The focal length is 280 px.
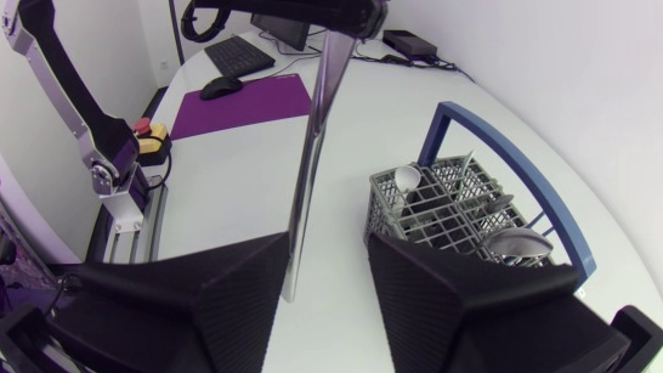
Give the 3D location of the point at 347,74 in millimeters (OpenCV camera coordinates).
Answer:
(49, -334, 781)

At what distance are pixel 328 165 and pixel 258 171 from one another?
126 millimetres

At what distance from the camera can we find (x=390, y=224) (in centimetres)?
25.8

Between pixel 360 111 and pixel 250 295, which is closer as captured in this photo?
pixel 250 295

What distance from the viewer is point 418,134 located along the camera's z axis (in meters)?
0.564

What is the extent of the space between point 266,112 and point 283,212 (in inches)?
11.92

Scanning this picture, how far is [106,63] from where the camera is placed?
1.383 meters

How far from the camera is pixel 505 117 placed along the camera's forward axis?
636 mm

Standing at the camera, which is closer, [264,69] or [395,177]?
[395,177]

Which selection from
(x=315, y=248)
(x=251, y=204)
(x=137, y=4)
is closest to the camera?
(x=315, y=248)

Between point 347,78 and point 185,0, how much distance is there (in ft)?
7.335

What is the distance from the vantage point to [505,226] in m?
0.244

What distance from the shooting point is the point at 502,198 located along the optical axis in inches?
9.76

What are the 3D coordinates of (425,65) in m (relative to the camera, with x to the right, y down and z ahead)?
(0.331, -0.421, 0.861)

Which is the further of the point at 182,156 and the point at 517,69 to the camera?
the point at 517,69

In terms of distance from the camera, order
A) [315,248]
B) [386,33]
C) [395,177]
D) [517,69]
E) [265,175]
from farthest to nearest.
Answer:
[386,33] > [517,69] > [265,175] > [315,248] > [395,177]

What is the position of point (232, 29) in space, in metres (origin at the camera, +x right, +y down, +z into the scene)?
(-0.918, -1.423, 2.125)

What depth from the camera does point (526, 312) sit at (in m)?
0.047

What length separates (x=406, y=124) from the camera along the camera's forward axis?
1.940 feet

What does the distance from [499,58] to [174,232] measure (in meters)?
0.923

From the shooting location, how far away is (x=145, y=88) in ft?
6.851

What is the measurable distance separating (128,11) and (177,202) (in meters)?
2.401

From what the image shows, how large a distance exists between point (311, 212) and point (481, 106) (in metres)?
0.580
